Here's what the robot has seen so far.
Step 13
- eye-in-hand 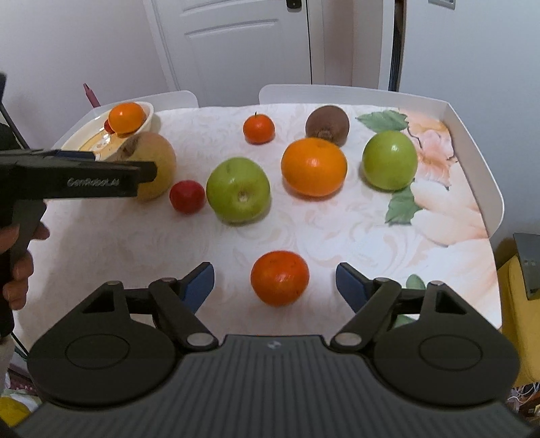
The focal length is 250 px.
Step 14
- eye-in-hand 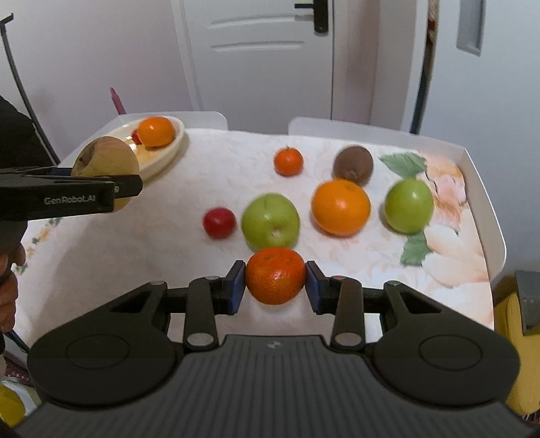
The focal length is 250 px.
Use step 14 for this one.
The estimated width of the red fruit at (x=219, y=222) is 3.2 cm.
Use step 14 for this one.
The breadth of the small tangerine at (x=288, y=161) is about 3.7 cm.
